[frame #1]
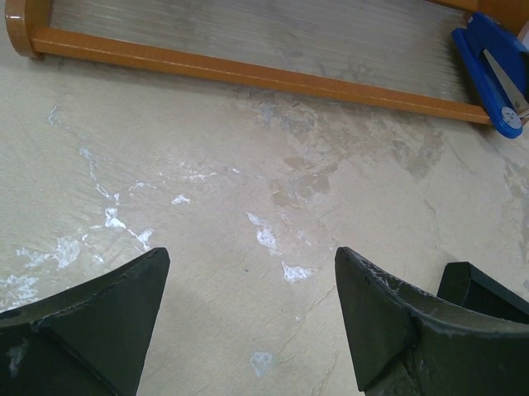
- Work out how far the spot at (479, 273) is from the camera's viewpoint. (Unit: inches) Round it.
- 11 inches
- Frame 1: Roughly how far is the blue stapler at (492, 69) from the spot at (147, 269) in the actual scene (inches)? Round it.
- 16 inches
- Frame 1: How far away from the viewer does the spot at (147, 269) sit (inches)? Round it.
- 5 inches
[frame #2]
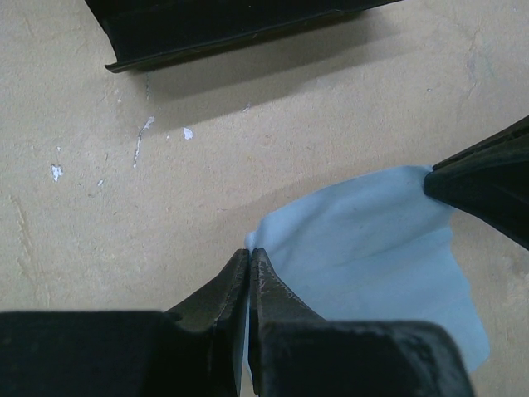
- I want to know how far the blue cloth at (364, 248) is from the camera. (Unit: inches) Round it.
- 7 inches
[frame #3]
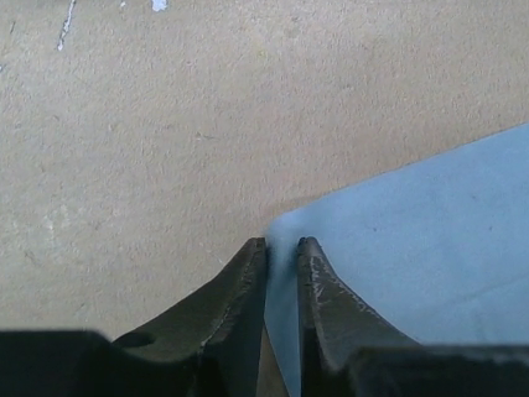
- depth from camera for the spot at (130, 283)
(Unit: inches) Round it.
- 6 inches
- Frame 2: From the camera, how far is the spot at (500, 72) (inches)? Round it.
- 8 inches
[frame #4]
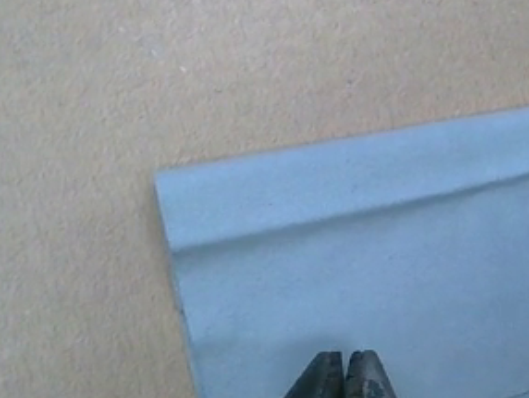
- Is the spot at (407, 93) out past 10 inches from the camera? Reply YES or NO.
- NO
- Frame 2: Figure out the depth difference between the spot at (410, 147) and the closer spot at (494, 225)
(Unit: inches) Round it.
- 2 inches
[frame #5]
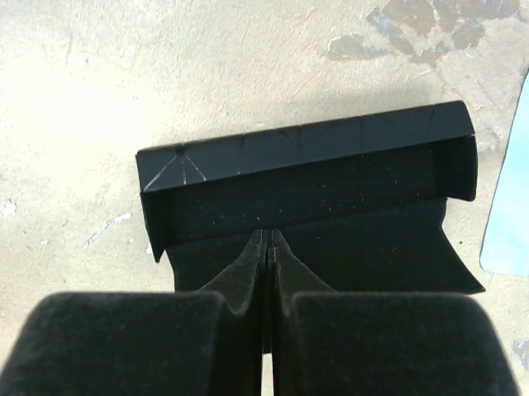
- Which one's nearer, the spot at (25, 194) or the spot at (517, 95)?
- The spot at (25, 194)
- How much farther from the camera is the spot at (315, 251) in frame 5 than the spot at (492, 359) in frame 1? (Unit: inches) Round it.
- 5 inches
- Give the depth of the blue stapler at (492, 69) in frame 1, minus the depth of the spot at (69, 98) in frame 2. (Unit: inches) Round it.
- 7 inches
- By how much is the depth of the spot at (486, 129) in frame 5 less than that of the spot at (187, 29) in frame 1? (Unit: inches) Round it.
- 4 inches
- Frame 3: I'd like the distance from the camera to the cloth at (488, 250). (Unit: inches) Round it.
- 6 inches
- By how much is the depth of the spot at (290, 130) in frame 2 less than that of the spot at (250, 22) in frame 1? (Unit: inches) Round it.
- 5 inches
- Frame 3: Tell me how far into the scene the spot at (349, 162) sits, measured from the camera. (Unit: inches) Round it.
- 6 inches
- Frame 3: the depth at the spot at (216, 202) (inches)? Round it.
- 6 inches
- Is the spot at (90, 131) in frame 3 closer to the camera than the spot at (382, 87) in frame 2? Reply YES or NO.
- YES
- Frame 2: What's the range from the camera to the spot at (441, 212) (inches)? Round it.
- 7 inches
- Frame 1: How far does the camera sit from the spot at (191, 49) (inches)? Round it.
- 11 inches
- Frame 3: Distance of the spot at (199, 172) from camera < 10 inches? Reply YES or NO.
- YES
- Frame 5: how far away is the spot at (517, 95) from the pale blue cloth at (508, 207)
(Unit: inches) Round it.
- 3 inches
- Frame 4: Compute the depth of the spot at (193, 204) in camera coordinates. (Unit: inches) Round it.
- 6 inches
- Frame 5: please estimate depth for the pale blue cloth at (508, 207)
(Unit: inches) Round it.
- 8 inches
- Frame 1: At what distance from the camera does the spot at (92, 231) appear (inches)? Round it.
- 9 inches
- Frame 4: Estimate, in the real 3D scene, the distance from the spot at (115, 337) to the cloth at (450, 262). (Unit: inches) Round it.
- 3 inches
